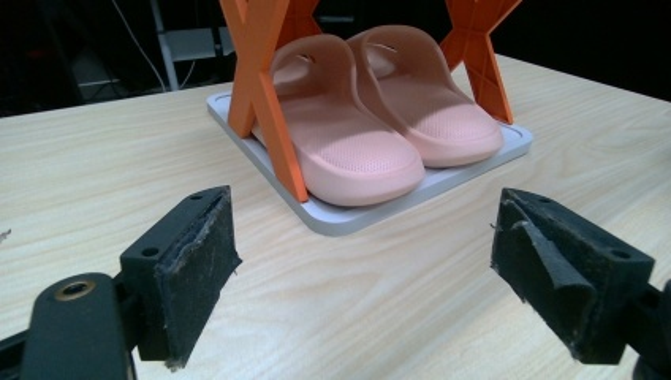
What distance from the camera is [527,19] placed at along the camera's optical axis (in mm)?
935

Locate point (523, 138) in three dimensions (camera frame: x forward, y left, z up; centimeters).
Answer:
(32.0, -17.5, 4.8)

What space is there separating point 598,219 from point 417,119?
0.151m

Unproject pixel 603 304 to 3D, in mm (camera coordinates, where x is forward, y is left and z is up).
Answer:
(64, -50, -22)

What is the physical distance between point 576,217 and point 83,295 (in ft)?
0.338

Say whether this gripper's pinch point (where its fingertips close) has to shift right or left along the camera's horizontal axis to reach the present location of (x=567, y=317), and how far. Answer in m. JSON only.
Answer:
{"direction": "right", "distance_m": 0.038}

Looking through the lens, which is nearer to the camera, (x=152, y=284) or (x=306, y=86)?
(x=152, y=284)

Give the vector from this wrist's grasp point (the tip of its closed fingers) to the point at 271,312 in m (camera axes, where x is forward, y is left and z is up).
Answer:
(0.065, 0.043, -0.056)

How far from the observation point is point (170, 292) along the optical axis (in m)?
0.066

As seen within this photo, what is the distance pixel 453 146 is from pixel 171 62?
1.909m

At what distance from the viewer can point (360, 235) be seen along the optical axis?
227 mm

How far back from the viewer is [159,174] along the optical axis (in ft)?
0.914

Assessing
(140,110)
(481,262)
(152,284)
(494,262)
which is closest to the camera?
(152,284)

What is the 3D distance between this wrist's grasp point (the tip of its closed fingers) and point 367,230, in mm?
119

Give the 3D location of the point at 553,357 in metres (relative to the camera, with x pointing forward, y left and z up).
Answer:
(0.163, -0.104, -0.080)

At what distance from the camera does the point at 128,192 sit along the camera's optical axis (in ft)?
0.851

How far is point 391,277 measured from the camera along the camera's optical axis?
0.199m

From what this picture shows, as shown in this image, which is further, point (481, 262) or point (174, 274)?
point (481, 262)

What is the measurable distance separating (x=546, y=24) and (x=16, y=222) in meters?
1.114

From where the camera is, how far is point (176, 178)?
0.276 metres

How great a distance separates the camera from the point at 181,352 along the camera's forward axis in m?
0.070

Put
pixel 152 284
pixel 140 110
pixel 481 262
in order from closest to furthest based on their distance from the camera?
pixel 152 284, pixel 481 262, pixel 140 110

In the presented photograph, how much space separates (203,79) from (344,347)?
82.42 inches

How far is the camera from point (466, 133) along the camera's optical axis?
0.863ft

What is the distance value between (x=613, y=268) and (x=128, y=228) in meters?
0.250

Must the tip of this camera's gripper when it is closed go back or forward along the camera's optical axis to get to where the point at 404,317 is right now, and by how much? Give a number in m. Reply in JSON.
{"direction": "forward", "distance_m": 0.065}

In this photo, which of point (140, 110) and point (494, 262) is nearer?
point (494, 262)
